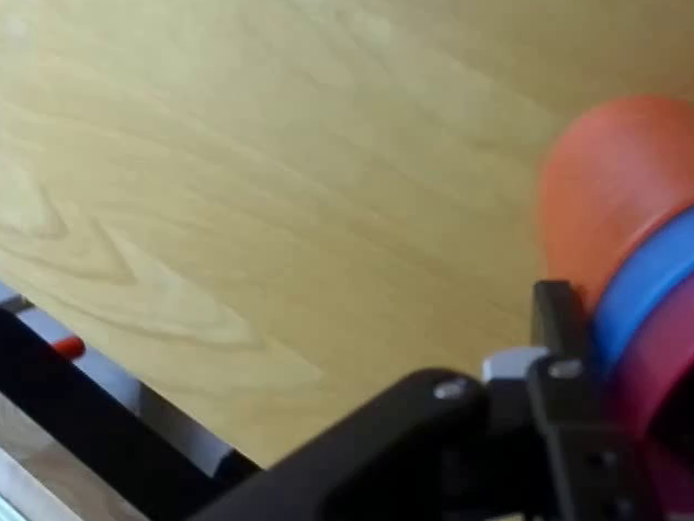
distance camera to the surface at (447, 471) ... 4.6 inches
farther from camera (the surface at (183, 498) vs the surface at (347, 214)) ... the surface at (183, 498)
depth order the surface at (532, 520) vs the surface at (207, 81) - farther ... the surface at (207, 81)
